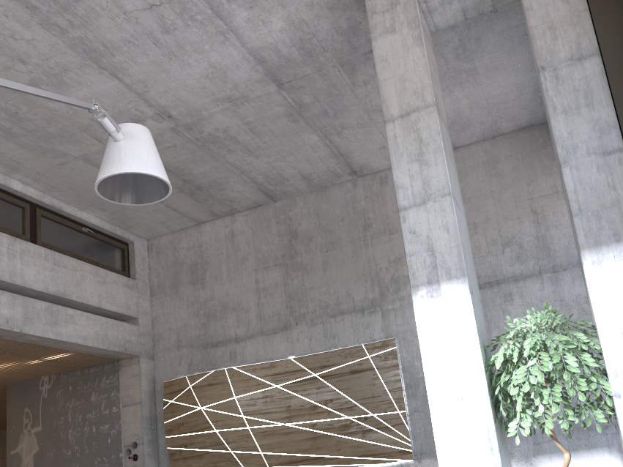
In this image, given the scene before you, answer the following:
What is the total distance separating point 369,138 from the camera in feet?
26.1

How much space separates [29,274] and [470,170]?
5521 millimetres

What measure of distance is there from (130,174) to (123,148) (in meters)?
0.18

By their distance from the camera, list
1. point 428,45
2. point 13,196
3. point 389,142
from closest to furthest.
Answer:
point 389,142
point 428,45
point 13,196

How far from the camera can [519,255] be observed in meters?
7.66

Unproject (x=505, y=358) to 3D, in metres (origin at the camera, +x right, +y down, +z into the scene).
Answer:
(1.31, 0.84, 4.23)

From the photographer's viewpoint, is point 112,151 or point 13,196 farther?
point 13,196

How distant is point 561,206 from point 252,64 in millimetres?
3949

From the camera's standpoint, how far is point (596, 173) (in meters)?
4.24

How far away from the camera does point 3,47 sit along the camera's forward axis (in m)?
5.86

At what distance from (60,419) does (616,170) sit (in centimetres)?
829

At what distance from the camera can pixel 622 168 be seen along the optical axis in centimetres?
418

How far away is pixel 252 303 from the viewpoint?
8971 millimetres

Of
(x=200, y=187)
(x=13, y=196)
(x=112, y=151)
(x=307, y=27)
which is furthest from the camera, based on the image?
(x=200, y=187)

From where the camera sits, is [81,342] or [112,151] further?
[81,342]

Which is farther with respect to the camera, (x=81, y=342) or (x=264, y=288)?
(x=264, y=288)

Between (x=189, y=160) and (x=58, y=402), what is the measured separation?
4.34 m

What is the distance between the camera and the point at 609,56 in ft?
14.6

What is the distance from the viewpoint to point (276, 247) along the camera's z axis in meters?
9.09

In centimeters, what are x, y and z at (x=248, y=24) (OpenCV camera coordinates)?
(-54, -180, 591)

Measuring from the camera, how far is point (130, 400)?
8.94m

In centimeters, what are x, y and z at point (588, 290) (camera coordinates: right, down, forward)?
(177, 36, 403)

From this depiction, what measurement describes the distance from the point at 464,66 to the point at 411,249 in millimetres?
2977
